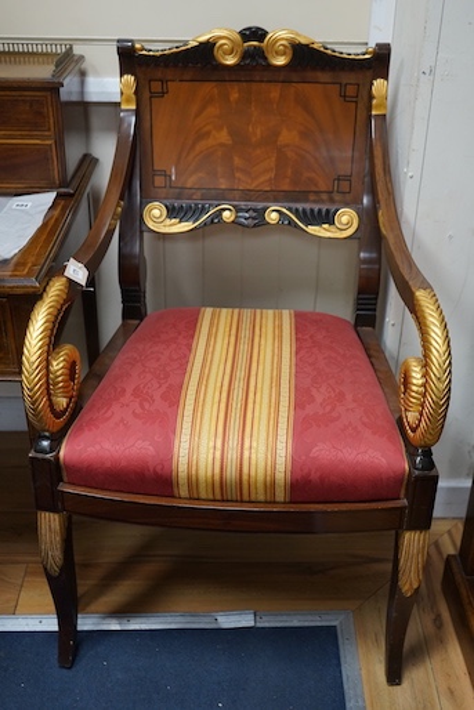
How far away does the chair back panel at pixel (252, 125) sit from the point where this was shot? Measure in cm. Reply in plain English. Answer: The range from the camera to the chair back panel at pixel (252, 125) is 234.7 centimetres.
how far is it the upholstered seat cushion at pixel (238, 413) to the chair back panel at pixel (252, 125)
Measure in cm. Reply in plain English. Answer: The chair back panel at pixel (252, 125) lies at a distance from the upholstered seat cushion at pixel (238, 413) of about 61.1 centimetres.
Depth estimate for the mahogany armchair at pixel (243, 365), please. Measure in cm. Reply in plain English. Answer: Seen from the camera, the mahogany armchair at pixel (243, 365) lies at a depth of 220.5 centimetres.
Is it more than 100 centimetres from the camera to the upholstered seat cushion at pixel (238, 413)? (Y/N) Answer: Y.
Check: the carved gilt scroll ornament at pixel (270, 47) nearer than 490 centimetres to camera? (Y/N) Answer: Y.
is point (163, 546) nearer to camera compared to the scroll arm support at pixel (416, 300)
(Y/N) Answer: N.
